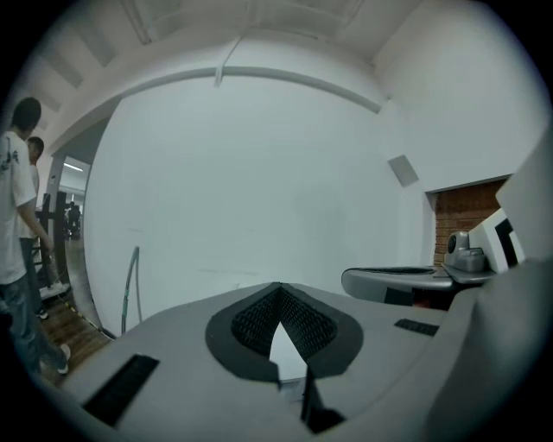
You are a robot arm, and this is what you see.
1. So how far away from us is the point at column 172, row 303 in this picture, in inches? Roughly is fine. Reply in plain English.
The camera sees the point at column 172, row 303 at a depth of 20 in.
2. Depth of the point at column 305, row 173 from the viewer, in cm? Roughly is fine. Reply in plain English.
The distance from the camera to the point at column 305, row 173 is 62 cm.
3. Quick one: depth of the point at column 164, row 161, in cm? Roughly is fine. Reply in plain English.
The point at column 164, row 161 lies at roughly 53 cm from the camera.
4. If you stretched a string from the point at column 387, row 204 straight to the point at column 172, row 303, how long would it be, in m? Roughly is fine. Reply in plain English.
Between the point at column 387, row 204 and the point at column 172, row 303, the distance is 1.39 m.
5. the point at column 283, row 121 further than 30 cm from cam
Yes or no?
yes
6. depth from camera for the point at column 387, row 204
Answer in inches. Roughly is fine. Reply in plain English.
Seen from the camera, the point at column 387, row 204 lies at a depth of 27 in.
